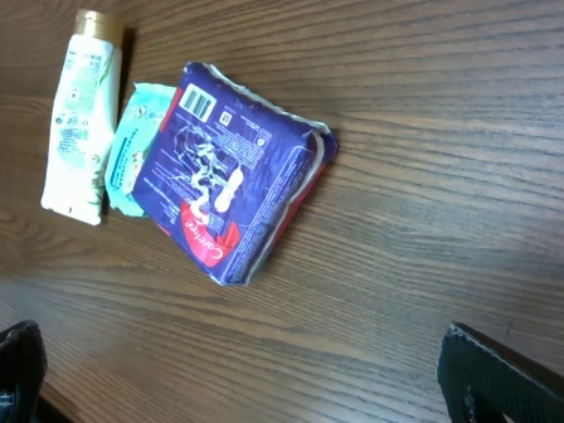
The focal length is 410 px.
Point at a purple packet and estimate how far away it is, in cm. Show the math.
Position in the image: (238, 156)
Edges: (185, 251), (264, 100)
Span in pixels = sqrt((264 - 185)**2 + (251 - 100)**2) = 170 px
Real span ~ 12.2 cm
Depth = focal length * real span / span in pixels = 410 * 12.2 / 170 = 29.4 cm
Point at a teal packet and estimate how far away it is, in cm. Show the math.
Position in the image: (149, 102)
Edges: (121, 211), (151, 83)
Span in pixels = sqrt((151 - 121)**2 + (211 - 83)**2) = 131 px
Real span ~ 12.6 cm
Depth = focal length * real span / span in pixels = 410 * 12.6 / 131 = 39.4 cm
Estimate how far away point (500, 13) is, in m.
0.244
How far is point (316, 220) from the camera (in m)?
0.306
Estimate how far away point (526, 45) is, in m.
0.236
